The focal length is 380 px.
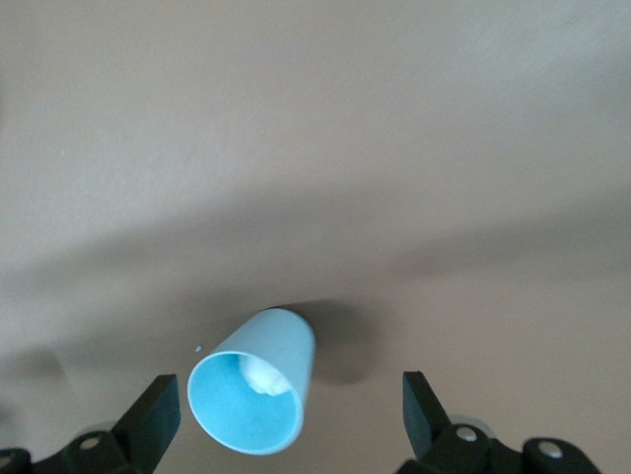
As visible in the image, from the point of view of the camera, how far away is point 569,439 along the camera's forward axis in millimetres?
287

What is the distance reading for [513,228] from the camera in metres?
0.253

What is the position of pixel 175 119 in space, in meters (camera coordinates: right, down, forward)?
(-0.106, -0.088, 0.282)

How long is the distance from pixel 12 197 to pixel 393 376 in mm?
362

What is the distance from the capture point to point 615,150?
0.228 metres

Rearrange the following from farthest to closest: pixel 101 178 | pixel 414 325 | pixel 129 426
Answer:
1. pixel 101 178
2. pixel 414 325
3. pixel 129 426

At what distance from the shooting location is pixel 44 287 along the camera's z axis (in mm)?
355

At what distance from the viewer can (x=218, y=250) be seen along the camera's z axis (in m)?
0.305

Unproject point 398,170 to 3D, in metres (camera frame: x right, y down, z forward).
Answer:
(0.055, -0.046, 0.259)

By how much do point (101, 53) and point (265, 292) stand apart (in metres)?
0.217

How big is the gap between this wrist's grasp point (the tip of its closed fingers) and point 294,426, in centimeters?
8.1

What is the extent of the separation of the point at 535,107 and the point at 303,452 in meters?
0.332

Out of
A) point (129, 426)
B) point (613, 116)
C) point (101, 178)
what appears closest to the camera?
point (129, 426)

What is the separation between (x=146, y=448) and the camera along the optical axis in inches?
4.73

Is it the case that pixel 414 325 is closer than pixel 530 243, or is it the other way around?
pixel 530 243

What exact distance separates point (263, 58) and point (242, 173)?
8.0 cm

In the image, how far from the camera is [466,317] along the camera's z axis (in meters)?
0.277

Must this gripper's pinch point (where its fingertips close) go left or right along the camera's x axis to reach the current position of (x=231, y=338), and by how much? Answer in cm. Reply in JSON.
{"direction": "left", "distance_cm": 4.7}

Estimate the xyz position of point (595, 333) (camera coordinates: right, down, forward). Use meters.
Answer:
(0.192, 0.065, 0.260)

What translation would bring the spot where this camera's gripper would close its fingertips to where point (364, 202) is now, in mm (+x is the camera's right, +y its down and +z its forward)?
(43, -85, 106)

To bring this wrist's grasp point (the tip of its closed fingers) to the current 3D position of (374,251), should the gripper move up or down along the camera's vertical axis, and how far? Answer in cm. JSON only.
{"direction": "up", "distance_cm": 5.0}

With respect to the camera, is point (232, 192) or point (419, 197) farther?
point (232, 192)

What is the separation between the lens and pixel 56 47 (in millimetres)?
285

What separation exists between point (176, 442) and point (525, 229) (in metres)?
0.366

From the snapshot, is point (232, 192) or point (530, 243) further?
point (232, 192)

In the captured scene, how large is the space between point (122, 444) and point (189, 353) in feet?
0.789

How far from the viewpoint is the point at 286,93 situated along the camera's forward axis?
26.0cm
